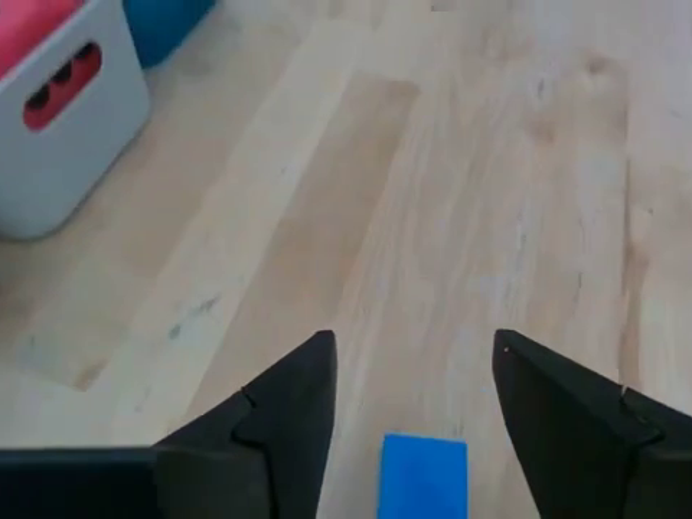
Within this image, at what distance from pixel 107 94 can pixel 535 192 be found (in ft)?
0.807

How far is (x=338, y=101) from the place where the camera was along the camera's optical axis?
312 millimetres

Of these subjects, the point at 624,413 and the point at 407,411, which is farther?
the point at 407,411

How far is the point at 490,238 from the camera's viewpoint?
25.6 centimetres

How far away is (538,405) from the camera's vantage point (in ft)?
0.263

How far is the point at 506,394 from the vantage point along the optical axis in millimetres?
95

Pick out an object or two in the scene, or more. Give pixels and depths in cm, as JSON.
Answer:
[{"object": "blue brick", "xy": [423, 472], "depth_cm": 16.9}]

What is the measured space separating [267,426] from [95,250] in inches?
8.98

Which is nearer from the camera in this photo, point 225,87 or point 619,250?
point 619,250

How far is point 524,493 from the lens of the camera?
191mm

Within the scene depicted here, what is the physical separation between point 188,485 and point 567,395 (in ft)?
0.185

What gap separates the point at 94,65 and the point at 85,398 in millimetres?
165

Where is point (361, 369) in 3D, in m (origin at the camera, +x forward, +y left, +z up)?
(0.220, -0.007, -0.052)

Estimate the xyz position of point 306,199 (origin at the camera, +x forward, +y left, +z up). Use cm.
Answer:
(27.1, 2.2, 3.4)

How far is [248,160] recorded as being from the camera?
28.5cm

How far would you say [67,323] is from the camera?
0.765 feet

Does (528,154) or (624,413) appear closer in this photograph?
(624,413)

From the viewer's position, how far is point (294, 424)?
0.069 meters
